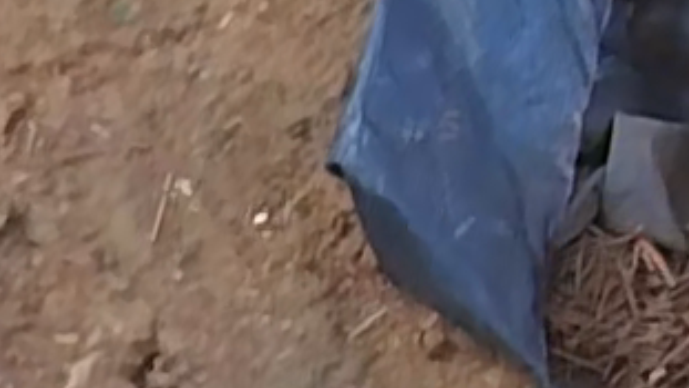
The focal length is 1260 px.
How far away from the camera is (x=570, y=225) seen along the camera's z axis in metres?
0.46

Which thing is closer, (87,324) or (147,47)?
(87,324)

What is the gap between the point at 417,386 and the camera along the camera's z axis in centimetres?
47.0

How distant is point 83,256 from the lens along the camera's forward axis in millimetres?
518

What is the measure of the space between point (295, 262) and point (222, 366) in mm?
50

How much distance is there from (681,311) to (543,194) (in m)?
0.07

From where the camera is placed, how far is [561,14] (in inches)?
18.77

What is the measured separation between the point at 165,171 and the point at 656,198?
0.20 metres

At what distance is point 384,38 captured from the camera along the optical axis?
0.48 metres

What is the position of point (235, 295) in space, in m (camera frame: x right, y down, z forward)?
(-0.042, 0.040, 0.503)

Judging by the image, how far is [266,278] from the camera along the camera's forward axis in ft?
1.65

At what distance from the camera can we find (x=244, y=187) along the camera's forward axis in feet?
1.73

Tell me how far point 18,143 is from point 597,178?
0.24 meters

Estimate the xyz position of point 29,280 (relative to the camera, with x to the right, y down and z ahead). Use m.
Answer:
(-0.122, 0.034, 0.517)

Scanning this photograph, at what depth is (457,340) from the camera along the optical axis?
47.2 cm

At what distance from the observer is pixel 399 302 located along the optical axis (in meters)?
0.48

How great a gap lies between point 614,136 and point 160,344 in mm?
191

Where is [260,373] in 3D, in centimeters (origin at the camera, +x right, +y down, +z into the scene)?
(-3.1, 6.7, 48.2)

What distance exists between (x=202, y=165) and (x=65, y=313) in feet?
0.27
